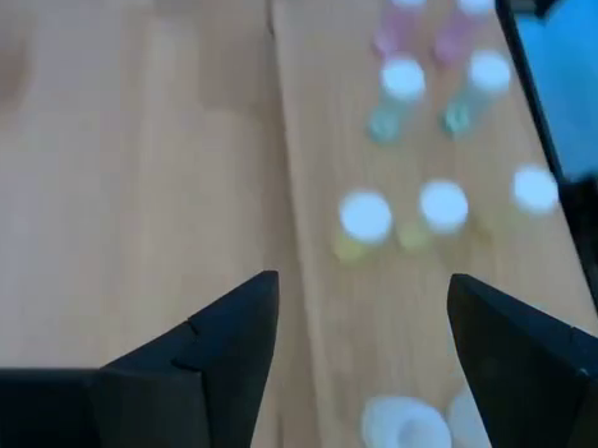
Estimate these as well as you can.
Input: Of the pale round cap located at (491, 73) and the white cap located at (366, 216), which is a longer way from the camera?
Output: the pale round cap
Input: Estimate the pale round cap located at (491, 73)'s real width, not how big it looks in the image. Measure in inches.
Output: 1.1 inches
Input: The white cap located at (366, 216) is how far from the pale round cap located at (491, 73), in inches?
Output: 5.1 inches
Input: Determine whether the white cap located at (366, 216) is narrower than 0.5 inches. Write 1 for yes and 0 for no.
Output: 0
